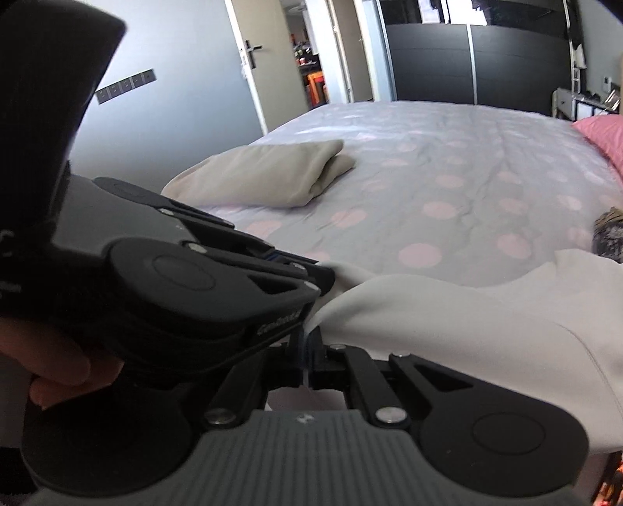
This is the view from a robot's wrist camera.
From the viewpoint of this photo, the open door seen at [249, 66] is 188 centimeters away.
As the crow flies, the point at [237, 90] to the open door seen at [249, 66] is 23 centimeters.
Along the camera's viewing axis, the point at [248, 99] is 204 centimeters out.
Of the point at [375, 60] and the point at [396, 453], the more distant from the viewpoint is the point at [375, 60].
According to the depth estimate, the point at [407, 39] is 179 centimeters from the camera.
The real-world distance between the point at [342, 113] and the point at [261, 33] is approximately 135 centimeters.
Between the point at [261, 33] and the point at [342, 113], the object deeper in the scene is the point at [261, 33].
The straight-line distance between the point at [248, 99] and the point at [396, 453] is 244 centimeters.
